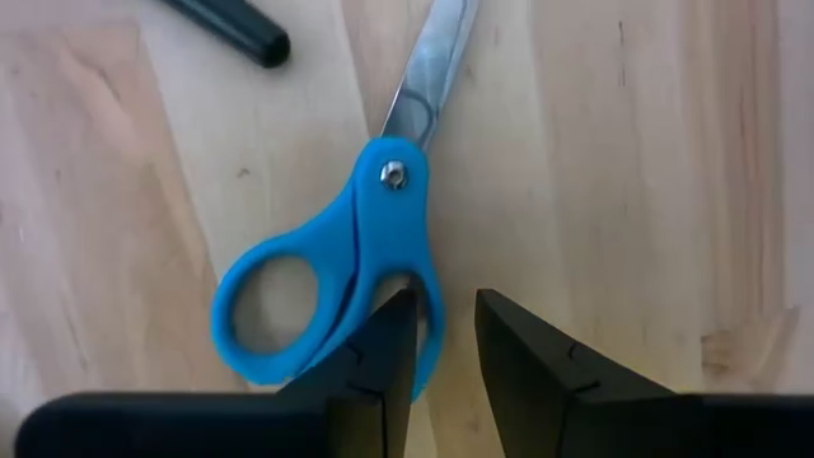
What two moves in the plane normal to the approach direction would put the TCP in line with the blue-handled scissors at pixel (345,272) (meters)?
left: 0.025 m; up: 0.014 m
